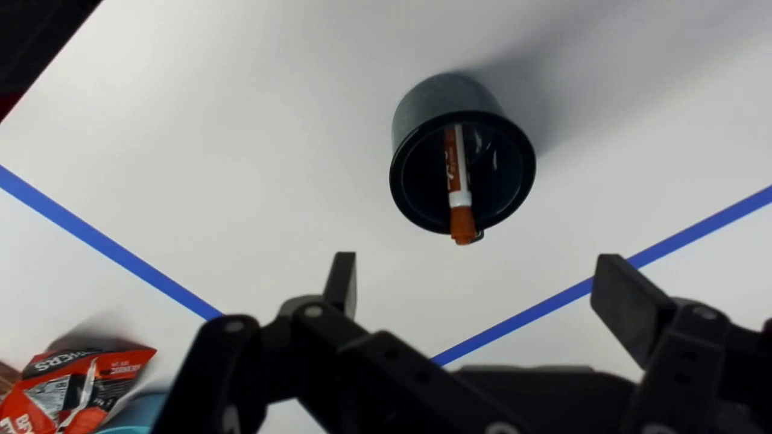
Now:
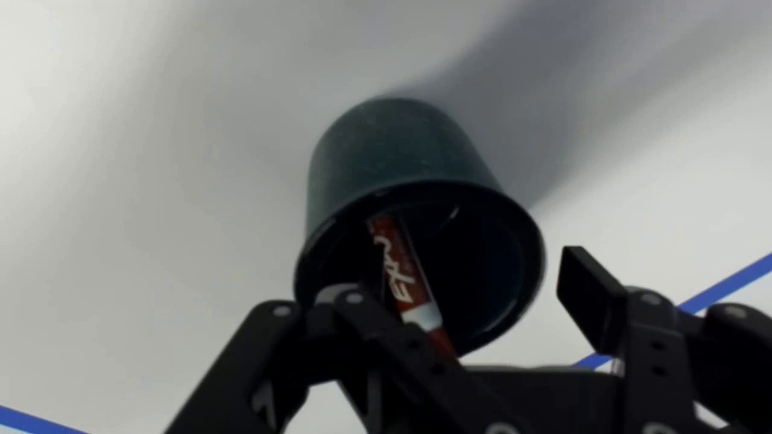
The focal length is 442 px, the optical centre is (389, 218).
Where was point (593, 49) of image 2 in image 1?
[578, 50]
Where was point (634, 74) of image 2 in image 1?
[606, 69]
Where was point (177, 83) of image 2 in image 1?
[320, 51]
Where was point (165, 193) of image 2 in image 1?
[297, 122]
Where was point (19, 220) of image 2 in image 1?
[207, 131]
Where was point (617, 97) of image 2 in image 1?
[594, 84]
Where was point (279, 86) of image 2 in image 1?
[379, 58]
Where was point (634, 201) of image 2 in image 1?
[606, 161]
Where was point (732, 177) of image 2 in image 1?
[678, 150]
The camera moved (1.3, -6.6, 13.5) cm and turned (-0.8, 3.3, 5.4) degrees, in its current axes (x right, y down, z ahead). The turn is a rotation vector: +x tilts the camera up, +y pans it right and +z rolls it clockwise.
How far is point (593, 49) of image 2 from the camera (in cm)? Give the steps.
In image 1: (578, 50)
Lens distortion: small
Corrected for the turn = (578, 50) rotated by (0.8, -3.3, -5.4) degrees = (533, 31)
Disparity in x = 533 - 593 = -60 px
Pixels from centre = 533 - 389 = 144 px
Depth = (focal length * move right - pixels from centre * move ahead) / disparity = (442 * 1.3 - 144 * 13.5) / (-60) = (574.6 - 1944) / (-60) = -1369.4 / (-60) = 22.8 cm
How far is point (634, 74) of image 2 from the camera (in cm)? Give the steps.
In image 1: (606, 69)
Lens distortion: small
Corrected for the turn = (606, 69) rotated by (0.8, -3.3, -5.4) degrees = (561, 48)
Disparity in x = 561 - 634 = -73 px
Pixels from centre = 561 - 389 = 172 px
Depth = (focal length * move right - pixels from centre * move ahead) / disparity = (442 * 1.3 - 172 * 13.5) / (-73) = (574.6 - 2322) / (-73) = -1747.4 / (-73) = 23.9 cm
